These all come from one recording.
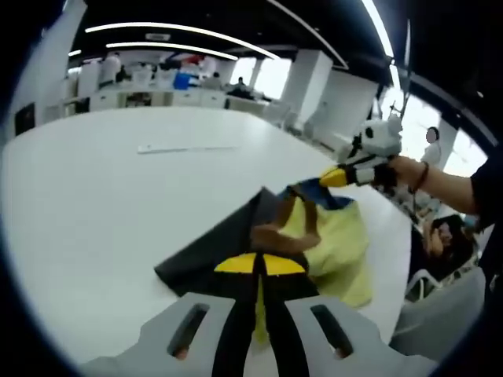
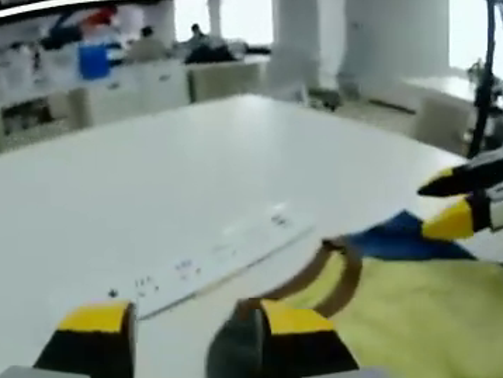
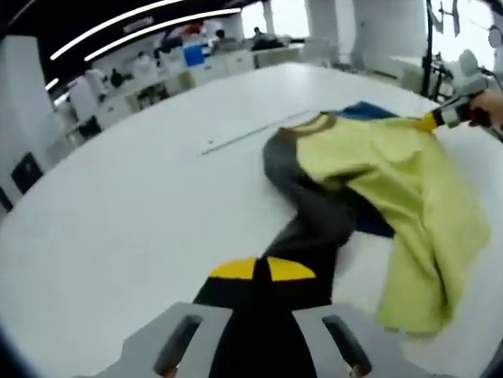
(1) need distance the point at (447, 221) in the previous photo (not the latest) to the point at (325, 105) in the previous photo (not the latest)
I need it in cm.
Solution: 327.6 centimetres
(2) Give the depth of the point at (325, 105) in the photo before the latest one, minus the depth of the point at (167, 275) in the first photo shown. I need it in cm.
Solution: 311.9 centimetres
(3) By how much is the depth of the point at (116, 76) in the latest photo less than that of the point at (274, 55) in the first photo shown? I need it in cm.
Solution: 75.3 centimetres
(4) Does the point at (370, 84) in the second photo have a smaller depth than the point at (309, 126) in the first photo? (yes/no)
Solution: No
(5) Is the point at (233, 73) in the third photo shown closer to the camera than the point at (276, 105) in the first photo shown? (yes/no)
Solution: Yes
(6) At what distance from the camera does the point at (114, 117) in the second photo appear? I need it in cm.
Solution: 186.3 centimetres
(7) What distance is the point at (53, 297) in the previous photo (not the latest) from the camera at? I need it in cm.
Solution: 21.6 centimetres
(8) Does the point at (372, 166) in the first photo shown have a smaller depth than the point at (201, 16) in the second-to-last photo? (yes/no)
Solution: Yes
